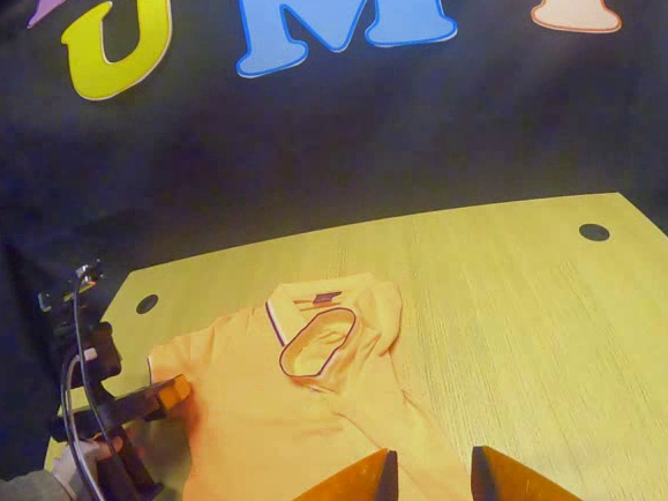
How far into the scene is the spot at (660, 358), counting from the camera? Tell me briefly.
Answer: Its depth is about 27.6 cm.
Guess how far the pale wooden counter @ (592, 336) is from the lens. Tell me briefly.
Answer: That's 34.2 cm.
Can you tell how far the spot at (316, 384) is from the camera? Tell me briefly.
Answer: It's 37.9 cm away.
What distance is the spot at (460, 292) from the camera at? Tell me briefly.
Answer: Its depth is about 47.9 cm.
